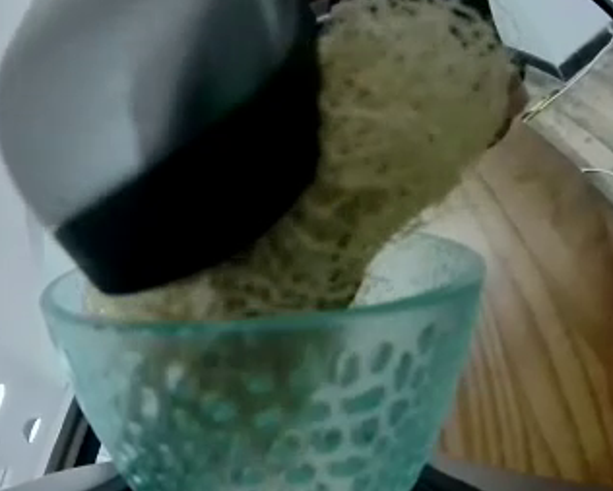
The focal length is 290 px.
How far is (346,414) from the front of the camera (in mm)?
36

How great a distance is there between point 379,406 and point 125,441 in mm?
42

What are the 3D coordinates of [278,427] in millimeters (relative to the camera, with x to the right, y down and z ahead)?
(-3, 24, 34)

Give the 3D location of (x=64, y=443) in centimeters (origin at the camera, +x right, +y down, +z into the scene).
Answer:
(-39.7, 30.9, 31.0)

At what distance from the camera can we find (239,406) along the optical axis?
1.27 inches

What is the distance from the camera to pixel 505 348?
0.627ft

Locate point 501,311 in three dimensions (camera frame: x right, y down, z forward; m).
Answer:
(0.156, 0.045, 0.212)

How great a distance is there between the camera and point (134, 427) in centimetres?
3.4

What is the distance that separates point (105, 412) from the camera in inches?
1.39

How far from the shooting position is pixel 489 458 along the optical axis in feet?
0.489

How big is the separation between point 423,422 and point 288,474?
0.025m

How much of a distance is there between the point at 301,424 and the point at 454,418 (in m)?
0.217

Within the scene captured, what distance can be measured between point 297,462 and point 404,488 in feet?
0.111

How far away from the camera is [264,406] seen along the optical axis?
33 millimetres

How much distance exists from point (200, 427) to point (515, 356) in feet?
0.750

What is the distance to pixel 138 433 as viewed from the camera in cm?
3.4

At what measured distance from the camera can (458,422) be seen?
0.183 meters

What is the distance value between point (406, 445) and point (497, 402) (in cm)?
18.7
